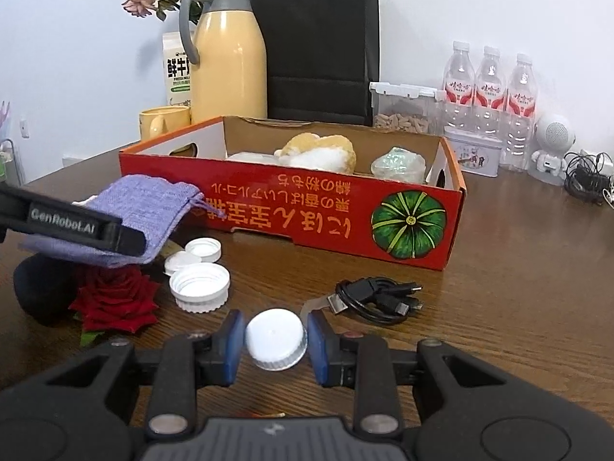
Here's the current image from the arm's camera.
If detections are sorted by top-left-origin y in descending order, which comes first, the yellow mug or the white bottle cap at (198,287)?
The white bottle cap
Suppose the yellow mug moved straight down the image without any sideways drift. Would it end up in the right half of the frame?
No
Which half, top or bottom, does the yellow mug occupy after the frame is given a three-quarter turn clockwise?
Bottom
